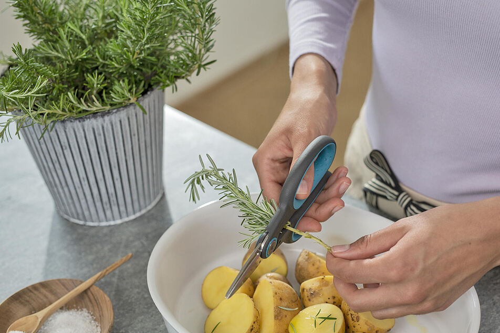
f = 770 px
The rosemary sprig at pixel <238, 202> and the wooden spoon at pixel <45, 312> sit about 8.0 inches from each other.
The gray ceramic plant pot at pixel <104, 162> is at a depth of 31.0 inches.
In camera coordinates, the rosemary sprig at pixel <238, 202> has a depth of 28.1 inches.
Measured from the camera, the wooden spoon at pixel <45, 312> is 27.9 inches away.
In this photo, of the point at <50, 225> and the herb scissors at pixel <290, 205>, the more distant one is the point at <50, 225>.
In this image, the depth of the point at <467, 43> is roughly 29.0 inches.
